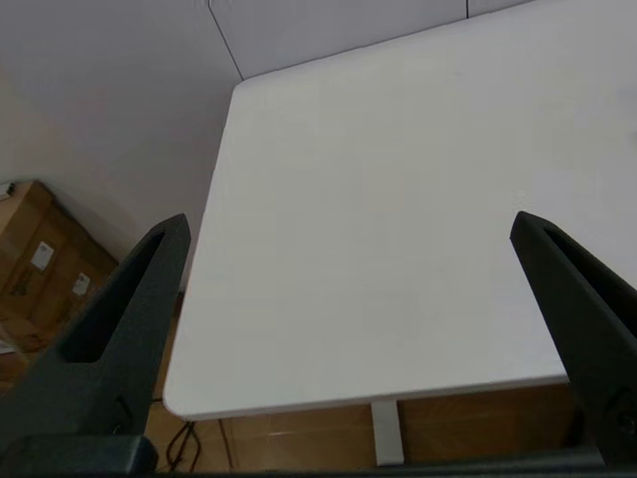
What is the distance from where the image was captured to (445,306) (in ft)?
1.285

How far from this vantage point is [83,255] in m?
1.166

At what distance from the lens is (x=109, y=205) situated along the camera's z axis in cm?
110.0

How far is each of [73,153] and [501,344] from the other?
0.985 m

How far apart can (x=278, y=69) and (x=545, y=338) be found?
0.622 m

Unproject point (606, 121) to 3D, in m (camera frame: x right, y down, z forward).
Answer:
(0.327, -0.133, 0.479)

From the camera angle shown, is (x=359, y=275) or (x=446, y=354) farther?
(x=359, y=275)

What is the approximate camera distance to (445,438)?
95.6 centimetres

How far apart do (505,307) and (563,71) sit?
0.367m

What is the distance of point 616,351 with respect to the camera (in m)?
0.076

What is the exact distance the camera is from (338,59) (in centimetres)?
72.7

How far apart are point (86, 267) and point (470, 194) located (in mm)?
1067

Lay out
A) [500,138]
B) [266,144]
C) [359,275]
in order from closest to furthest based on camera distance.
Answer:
[359,275]
[500,138]
[266,144]

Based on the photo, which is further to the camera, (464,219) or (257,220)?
(257,220)

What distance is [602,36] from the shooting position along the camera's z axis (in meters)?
0.577

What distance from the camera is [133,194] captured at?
1.041 metres

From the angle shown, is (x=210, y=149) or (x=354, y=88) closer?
(x=354, y=88)

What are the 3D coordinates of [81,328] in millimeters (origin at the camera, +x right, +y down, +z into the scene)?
(-45, 17, 82)

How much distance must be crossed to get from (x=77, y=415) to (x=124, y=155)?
0.987 metres

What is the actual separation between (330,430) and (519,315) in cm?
81.7

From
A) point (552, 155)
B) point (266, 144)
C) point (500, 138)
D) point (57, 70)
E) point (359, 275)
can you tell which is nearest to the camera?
point (359, 275)

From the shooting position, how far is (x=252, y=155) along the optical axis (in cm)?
62.1

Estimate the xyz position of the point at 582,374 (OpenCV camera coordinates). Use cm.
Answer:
(5.5, 2.8, 8.7)
